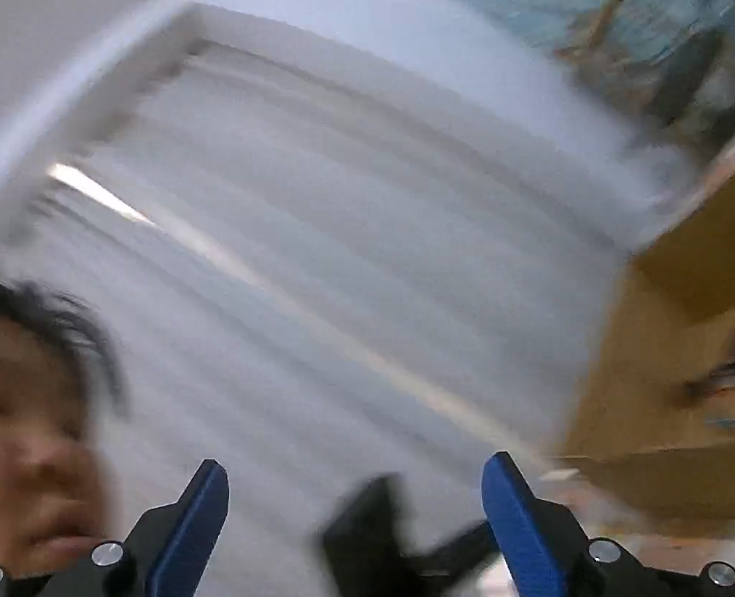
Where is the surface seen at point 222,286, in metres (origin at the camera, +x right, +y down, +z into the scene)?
(-0.485, -0.047, 1.440)

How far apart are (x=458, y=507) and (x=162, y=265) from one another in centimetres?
128.7

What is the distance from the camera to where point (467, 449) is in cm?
134.3

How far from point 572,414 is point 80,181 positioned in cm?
189.1

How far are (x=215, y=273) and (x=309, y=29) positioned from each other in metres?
1.090

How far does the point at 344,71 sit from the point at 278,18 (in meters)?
0.381

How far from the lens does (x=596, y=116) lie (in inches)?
64.59

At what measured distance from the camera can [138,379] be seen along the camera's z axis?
1.307 m

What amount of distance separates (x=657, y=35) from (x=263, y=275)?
5.953 ft

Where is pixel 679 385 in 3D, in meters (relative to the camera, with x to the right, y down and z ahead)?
(0.270, 0.066, 0.310)

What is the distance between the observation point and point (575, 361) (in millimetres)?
1479

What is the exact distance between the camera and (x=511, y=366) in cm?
144.7

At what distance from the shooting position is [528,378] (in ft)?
4.722

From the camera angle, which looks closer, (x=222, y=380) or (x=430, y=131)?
(x=222, y=380)

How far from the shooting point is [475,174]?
1.727 metres

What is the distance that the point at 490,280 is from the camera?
1.555 metres

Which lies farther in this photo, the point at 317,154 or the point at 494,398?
the point at 317,154

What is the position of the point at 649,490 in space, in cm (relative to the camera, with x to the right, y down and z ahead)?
(16.5, 10.5, 20.2)

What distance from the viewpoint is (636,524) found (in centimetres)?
25.7

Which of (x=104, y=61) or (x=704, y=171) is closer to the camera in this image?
(x=704, y=171)

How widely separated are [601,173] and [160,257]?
166.7 cm
